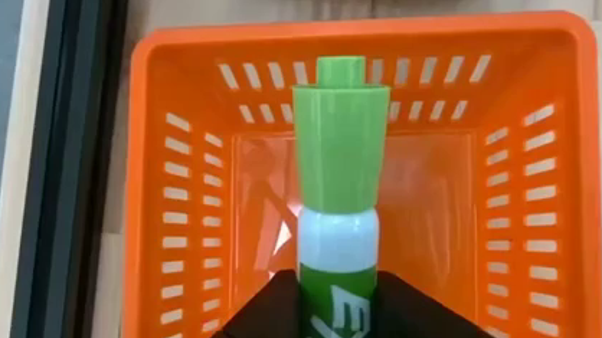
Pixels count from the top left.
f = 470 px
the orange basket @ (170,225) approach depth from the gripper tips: 2.6 cm
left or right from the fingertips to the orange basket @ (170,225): left
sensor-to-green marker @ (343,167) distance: 8.7 cm
